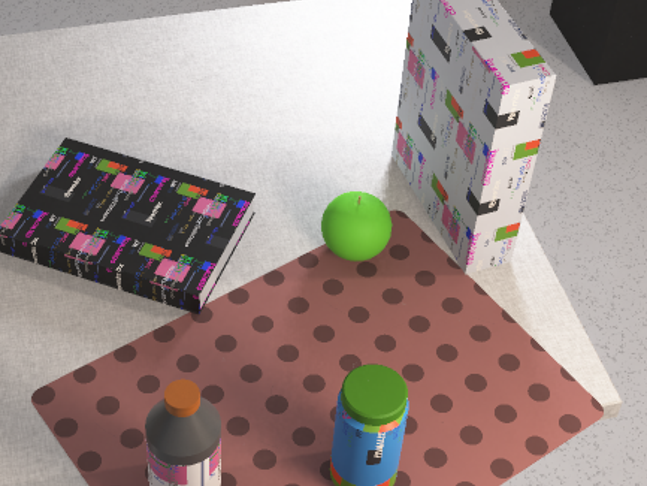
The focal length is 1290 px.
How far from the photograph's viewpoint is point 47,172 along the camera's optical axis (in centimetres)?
143.3

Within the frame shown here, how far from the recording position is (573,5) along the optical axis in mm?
2865

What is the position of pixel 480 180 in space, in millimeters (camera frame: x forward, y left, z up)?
(1311, -160, 64)

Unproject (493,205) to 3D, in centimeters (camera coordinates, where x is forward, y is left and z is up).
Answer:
(133.7, -17.7, 3.9)

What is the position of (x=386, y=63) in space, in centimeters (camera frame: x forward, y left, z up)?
(164.4, -8.0, 23.0)

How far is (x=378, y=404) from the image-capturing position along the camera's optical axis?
112.1 cm

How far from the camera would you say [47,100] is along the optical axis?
155.9 centimetres

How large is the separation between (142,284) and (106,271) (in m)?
0.041

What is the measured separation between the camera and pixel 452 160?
1.366 m

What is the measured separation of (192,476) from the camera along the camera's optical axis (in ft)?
3.730

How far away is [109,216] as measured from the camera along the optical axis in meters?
1.395

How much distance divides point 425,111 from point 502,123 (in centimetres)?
16.9

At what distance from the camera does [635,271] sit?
8.095 feet

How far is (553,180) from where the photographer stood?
2624 millimetres
